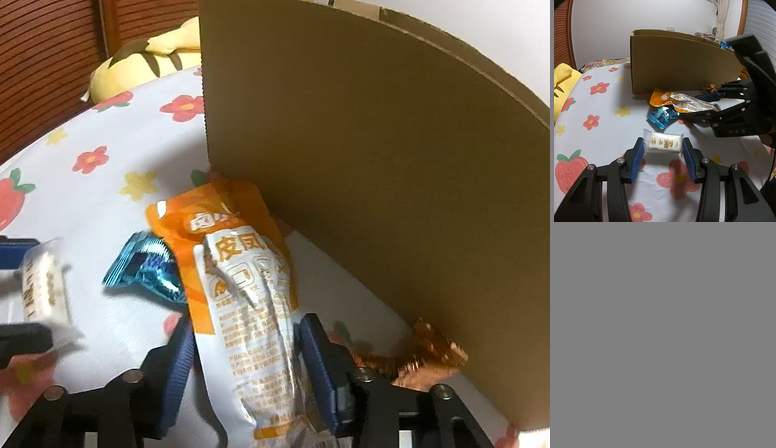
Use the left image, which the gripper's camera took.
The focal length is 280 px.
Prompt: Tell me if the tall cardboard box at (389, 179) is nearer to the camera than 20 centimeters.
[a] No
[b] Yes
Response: b

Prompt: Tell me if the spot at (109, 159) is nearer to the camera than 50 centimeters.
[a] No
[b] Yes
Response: b

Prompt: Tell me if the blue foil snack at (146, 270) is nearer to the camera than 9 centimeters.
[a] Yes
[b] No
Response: b

